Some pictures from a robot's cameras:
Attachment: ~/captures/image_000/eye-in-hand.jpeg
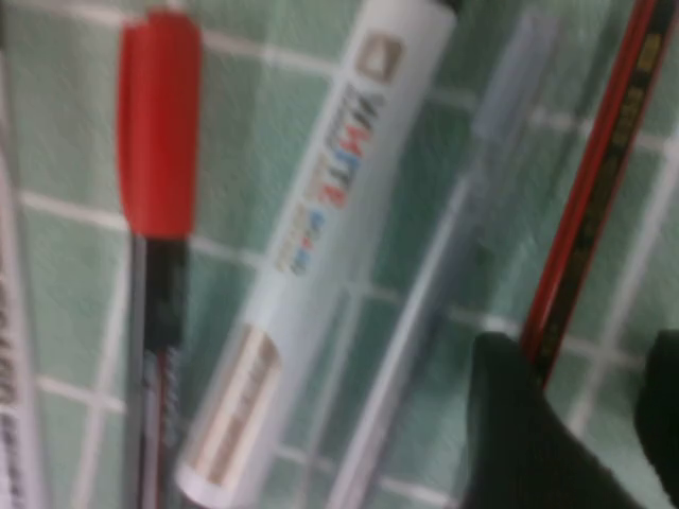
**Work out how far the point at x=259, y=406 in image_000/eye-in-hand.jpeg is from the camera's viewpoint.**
12.8 cm

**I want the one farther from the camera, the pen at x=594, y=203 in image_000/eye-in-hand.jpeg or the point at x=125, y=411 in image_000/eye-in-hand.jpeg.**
the point at x=125, y=411 in image_000/eye-in-hand.jpeg

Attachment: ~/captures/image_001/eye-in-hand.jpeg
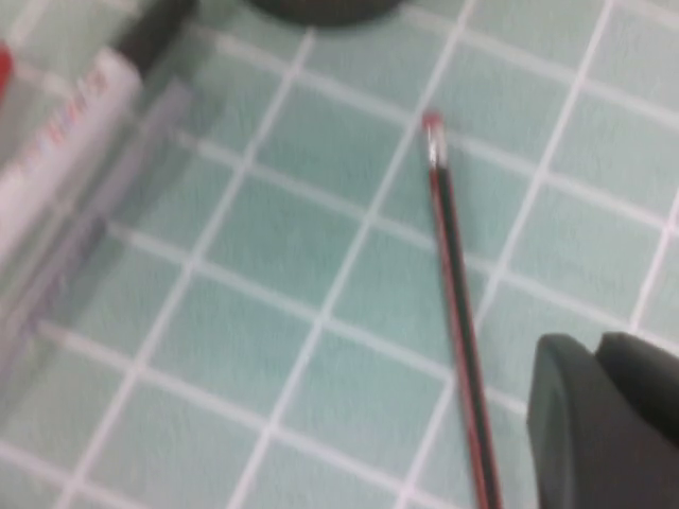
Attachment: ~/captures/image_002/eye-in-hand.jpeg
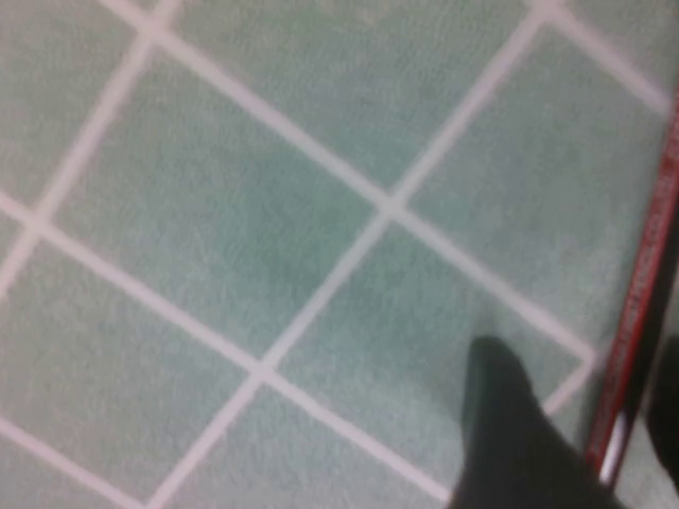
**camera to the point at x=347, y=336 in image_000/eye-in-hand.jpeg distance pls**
13.9 cm

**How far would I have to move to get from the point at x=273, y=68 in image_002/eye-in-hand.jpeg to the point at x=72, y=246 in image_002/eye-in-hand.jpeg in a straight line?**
5.1 cm

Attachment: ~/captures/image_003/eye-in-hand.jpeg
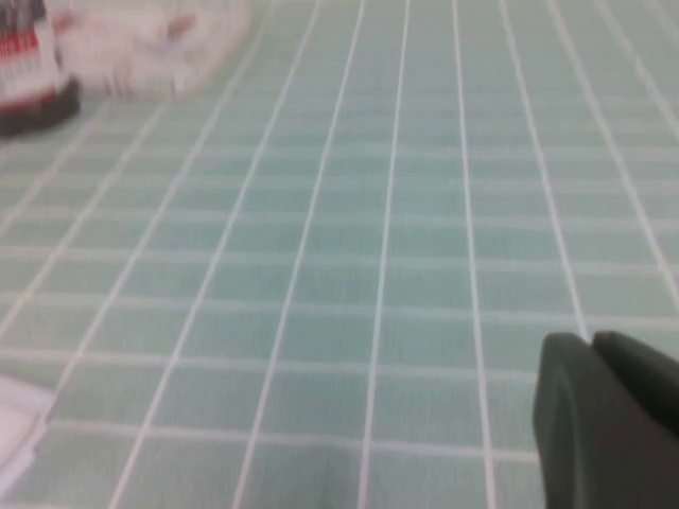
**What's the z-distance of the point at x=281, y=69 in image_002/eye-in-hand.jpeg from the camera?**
11.4 cm

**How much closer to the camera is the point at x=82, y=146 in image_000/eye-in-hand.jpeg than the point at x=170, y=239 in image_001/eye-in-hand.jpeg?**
8.4 cm

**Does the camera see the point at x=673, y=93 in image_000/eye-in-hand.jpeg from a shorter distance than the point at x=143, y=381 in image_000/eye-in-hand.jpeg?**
yes

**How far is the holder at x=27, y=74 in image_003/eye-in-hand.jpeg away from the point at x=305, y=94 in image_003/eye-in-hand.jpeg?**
20.8 cm

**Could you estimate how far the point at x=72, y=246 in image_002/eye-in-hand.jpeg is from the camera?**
12.4 cm

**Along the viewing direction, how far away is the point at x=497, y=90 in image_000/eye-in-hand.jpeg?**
12.5 cm

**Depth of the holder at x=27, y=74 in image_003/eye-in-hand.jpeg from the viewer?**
47.9 cm

